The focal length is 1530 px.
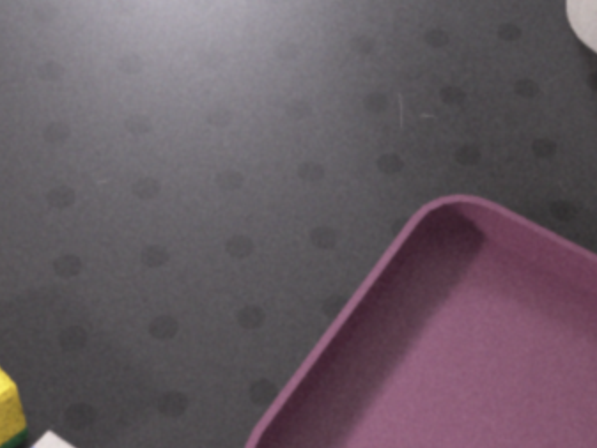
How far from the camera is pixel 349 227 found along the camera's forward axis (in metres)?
0.58

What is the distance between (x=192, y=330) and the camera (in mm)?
554

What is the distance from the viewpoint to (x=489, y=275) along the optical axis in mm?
566

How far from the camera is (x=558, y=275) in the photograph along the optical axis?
1.860ft

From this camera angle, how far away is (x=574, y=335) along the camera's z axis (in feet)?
1.81

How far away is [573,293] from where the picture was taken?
22.14 inches

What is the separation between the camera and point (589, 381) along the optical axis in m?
0.54
